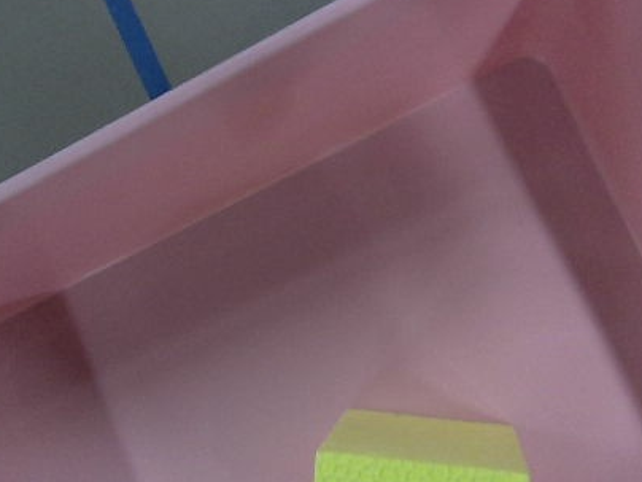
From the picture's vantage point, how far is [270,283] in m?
0.281

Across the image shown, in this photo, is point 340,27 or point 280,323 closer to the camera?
point 340,27

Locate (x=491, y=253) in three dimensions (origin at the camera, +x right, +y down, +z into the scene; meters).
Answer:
(0.062, 0.005, 0.267)

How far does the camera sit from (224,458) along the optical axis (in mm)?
282

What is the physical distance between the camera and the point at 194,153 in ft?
0.728

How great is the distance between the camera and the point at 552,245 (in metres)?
0.263

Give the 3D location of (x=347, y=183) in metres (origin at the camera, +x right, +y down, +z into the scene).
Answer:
(0.010, -0.022, 0.277)

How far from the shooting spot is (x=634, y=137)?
22.2 centimetres

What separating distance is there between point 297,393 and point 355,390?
22mm

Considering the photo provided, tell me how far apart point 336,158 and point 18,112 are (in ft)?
0.440

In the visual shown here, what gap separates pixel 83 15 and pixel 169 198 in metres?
0.102

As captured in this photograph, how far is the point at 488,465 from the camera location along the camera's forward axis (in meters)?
0.209

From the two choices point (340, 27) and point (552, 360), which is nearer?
point (340, 27)

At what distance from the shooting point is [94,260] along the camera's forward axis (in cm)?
28.1

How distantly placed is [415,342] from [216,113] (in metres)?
0.118

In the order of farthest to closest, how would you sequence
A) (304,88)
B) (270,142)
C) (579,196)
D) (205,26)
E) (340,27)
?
1. (205,26)
2. (579,196)
3. (270,142)
4. (304,88)
5. (340,27)

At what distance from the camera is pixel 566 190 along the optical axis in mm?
263

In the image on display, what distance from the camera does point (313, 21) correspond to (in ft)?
0.592

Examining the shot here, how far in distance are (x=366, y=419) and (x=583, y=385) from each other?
7.9 centimetres

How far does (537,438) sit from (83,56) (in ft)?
0.755

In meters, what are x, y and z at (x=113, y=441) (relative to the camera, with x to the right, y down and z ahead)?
(-0.082, 0.079, 0.290)

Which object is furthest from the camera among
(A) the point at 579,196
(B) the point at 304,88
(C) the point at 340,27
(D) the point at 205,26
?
(D) the point at 205,26

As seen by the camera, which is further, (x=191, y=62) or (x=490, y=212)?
(x=191, y=62)
